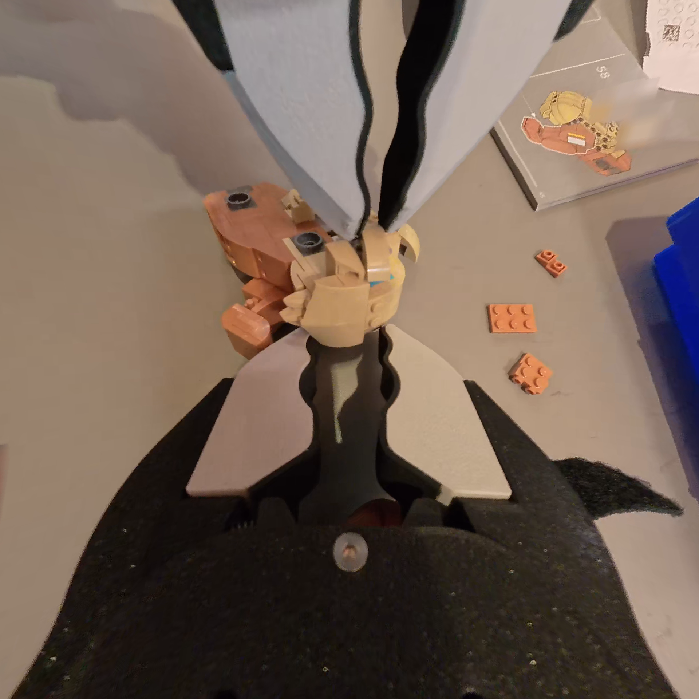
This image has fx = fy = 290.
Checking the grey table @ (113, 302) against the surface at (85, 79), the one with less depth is the grey table @ (113, 302).
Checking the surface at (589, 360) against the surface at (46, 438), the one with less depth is the surface at (46, 438).
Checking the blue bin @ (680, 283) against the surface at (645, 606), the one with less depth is the surface at (645, 606).
